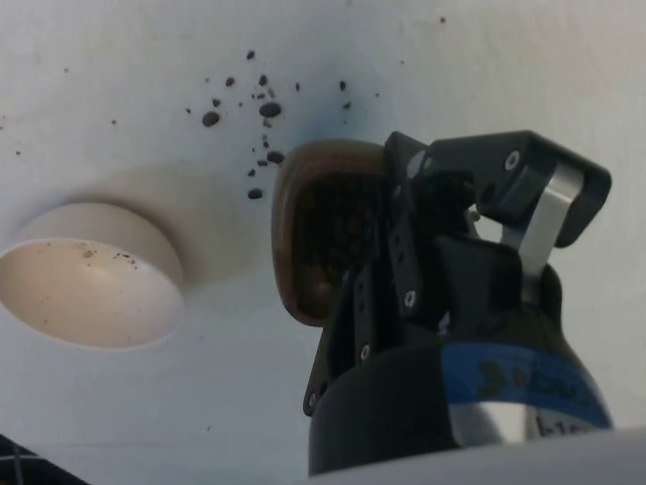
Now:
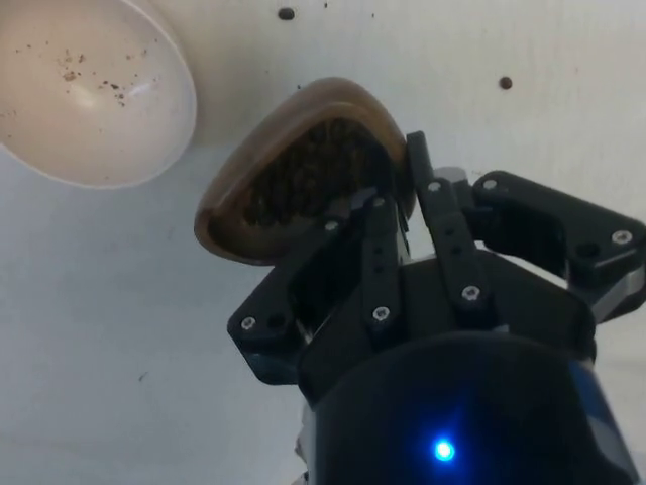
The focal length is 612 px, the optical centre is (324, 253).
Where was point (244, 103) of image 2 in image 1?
[237, 253]
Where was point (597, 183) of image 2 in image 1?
[590, 277]
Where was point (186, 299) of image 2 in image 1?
[228, 379]
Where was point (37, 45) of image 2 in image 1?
[55, 241]
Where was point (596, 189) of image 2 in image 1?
[590, 282]
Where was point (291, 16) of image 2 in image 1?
[259, 195]
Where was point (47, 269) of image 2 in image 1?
[110, 368]
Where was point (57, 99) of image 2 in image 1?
[81, 274]
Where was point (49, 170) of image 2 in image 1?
[81, 341]
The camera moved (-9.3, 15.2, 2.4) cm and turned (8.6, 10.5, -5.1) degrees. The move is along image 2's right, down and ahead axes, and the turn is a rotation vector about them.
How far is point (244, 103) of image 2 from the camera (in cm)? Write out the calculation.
In image 1: (237, 253)
Lens distortion: small
With the camera's turn undone = (237, 253) rotated by (-8.6, -10.5, 5.1) degrees = (113, 334)
Disparity in y = 334 - 103 = 231 px
Pixels from centre = 334 - 253 = 81 px
Depth = (focal length * move down - pixels from centre * move ahead) / disparity = (612 * 15.2 - 81 * 2.4) / 231 = (9302.4 - 194.4) / 231 = 9108 / 231 = 39.4 cm
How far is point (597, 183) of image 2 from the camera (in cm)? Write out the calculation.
In image 1: (590, 277)
Lens distortion: small
With the camera's turn undone = (590, 277) rotated by (-8.6, -10.5, 5.1) degrees = (462, 384)
Disparity in y = 384 - 183 = 201 px
Pixels from centre = 384 - 253 = 131 px
Depth = (focal length * move down - pixels from centre * move ahead) / disparity = (612 * 15.2 - 131 * 2.4) / 201 = (9302.4 - 314.4) / 201 = 8988 / 201 = 44.7 cm
